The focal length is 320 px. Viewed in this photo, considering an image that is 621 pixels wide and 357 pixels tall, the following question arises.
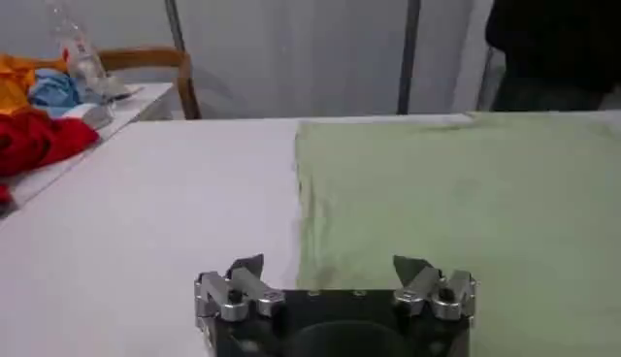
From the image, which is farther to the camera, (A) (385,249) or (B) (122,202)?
(B) (122,202)

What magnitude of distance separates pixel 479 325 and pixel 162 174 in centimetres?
44.4

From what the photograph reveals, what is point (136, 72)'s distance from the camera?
183.8cm

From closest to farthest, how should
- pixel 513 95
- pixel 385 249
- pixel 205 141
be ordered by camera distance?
pixel 385 249, pixel 205 141, pixel 513 95

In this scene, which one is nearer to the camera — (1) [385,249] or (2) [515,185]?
(1) [385,249]

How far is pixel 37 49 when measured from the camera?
177.4 cm

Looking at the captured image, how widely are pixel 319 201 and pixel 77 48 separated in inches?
24.47

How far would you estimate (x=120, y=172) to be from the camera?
0.49 metres

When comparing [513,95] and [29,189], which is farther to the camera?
[513,95]

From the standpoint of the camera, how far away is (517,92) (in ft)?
2.70

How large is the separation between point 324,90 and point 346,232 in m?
1.61

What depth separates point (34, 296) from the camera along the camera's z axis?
300mm

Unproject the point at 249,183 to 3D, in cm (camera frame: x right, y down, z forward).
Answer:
(-8.7, 0.2, 45.1)

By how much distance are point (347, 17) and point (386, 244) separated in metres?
1.61

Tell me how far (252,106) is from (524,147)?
5.308ft

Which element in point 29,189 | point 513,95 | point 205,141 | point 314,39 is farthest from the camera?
point 314,39

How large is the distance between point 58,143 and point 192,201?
0.973 ft

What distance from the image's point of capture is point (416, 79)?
1.82 metres

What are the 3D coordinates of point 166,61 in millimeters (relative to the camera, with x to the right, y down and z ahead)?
(-697, -581, 1530)

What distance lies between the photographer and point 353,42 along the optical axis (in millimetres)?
1722

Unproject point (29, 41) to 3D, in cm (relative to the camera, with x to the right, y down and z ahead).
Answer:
(-154.7, -77.5, 175.0)

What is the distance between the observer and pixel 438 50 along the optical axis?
1737mm

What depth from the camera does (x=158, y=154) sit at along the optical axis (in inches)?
21.13
